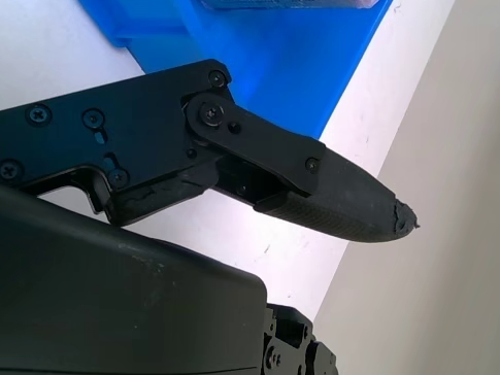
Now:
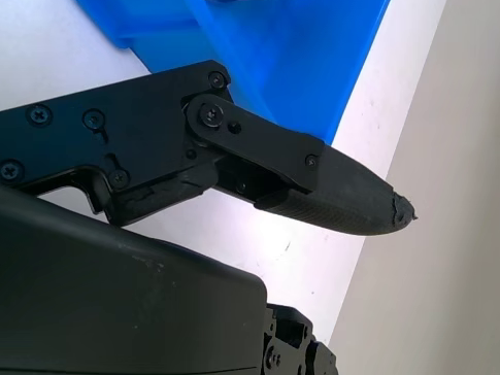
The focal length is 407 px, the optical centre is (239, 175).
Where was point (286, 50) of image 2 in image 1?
[278, 60]
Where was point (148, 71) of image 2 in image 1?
[143, 70]
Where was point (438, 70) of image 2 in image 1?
[431, 90]
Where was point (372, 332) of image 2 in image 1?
[347, 340]
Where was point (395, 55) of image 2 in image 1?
[388, 72]
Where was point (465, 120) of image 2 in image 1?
[453, 140]
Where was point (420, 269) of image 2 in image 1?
[397, 282]
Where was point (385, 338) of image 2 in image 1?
[358, 347]
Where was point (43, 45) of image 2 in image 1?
[44, 39]
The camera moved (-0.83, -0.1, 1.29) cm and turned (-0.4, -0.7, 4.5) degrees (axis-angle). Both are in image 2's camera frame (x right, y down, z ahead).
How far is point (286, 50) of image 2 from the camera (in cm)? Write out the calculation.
Match in image 1: (278, 60)
Lens distortion: small
Without the rotation = (278, 60) rotated by (0.4, 0.7, -4.5) degrees = (274, 54)
Disparity in x = 274 - 286 = -12 px
Pixels from centre = 274 - 239 = 35 px
Depth = (focal length · move right - pixels from centre · move ahead) / disparity = (407 · (-0.83) - 35 · 1.29) / (-12) = (-337.81 - 45.15) / (-12) = -382.96 / (-12) = 31.9 cm
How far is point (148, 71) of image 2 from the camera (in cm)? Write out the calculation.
Match in image 1: (143, 70)
Lens distortion: small
Without the rotation = (143, 70) rotated by (0.4, 0.7, -4.5) degrees = (140, 75)
Disparity in x = 140 - 148 = -8 px, too small to triangulate
Estimated depth ≈ 24.1 cm
